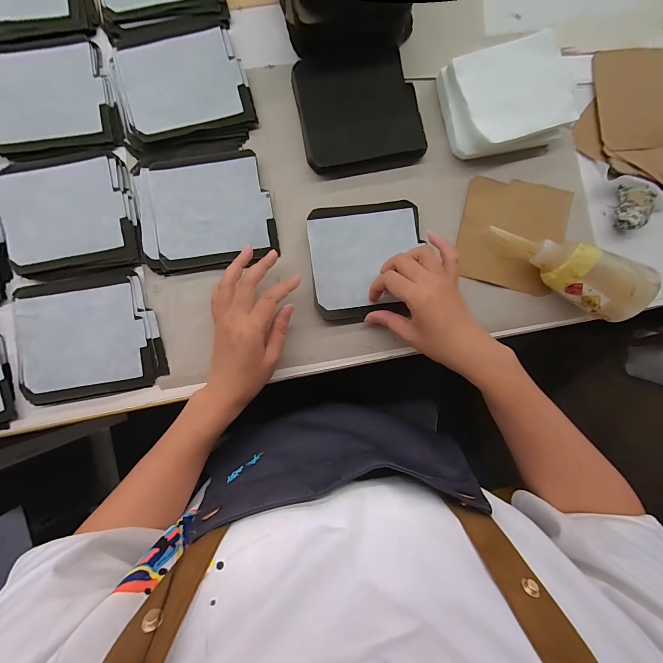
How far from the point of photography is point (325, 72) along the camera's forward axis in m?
0.374

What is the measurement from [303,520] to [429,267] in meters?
0.255

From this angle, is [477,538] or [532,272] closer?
[477,538]

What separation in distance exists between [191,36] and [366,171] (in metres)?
0.262

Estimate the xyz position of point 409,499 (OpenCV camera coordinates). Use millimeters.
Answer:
(59, 126, 246)

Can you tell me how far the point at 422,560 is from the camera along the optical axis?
0.209 m

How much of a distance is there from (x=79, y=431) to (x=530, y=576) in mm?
1048

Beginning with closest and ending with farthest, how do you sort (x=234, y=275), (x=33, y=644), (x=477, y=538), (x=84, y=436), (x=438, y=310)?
(x=33, y=644) → (x=477, y=538) → (x=438, y=310) → (x=234, y=275) → (x=84, y=436)

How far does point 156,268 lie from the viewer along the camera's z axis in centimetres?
37.8

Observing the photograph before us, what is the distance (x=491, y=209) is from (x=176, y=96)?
0.396 meters

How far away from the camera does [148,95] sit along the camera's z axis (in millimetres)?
382

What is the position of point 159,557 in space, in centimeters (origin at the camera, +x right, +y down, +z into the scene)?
(-12.0, 15.8, 22.9)

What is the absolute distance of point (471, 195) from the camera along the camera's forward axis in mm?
399

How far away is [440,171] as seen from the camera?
1.306 ft

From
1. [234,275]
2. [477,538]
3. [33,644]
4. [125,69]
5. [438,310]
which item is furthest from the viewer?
[125,69]

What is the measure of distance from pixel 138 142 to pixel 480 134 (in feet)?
1.285

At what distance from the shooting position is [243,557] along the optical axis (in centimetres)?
20.6

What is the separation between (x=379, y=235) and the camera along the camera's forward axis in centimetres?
38.2

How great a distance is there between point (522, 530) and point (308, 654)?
6.71 inches

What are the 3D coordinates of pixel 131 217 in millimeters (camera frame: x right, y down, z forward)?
(-230, -131, 376)

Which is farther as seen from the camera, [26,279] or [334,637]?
[26,279]

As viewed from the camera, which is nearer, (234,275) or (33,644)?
(33,644)

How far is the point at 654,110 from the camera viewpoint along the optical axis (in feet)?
1.378
